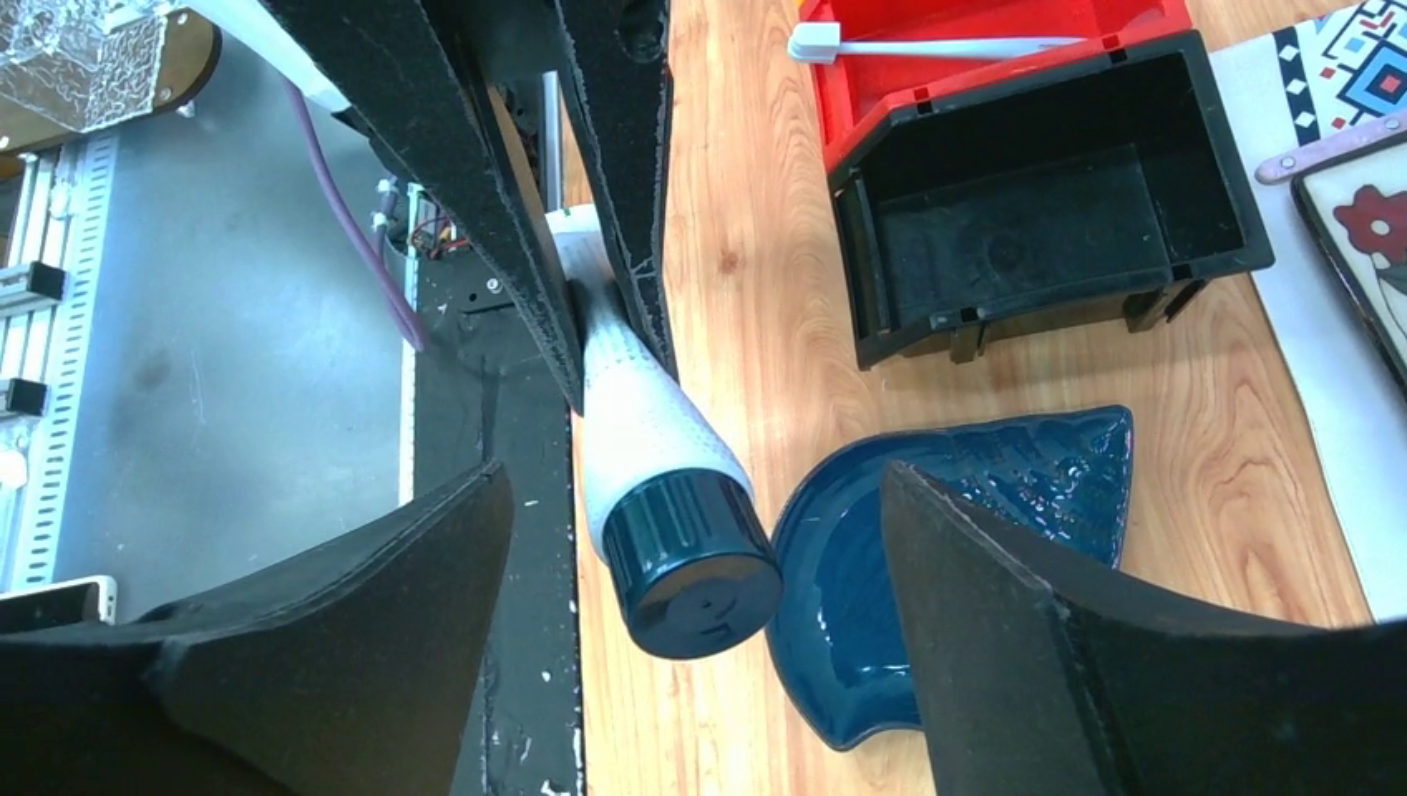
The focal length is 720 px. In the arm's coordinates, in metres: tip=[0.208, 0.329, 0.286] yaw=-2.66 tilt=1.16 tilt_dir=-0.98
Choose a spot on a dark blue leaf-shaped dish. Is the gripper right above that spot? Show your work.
Dark blue leaf-shaped dish: at (1042, 465)
Where the gripper would land: (667, 480)
Gap right in the picture ≈ 0.118 m
Gap up in the picture ≈ 0.036 m
Picture right, in the arm's axes = (cos(yaw), sin(yaw)) = (cos(-2.66), sin(-2.66)) = (-0.886, -0.463)
Picture up, in the arm's axes = (-sin(yaw), cos(yaw)) = (0.463, -0.886)
Move = gap right * picture right + gap up * picture up = 0.118 * (-0.886, -0.463) + 0.036 * (0.463, -0.886) = (-0.088, -0.087) m
New position = tip + move = (0.208, 0.329) + (-0.088, -0.087) = (0.120, 0.242) m
Length of the move = sqrt((-0.088)^2 + (-0.087)^2) = 0.124 m
Lined up (within 0.02 m)? 0.124 >= 0.02, so no
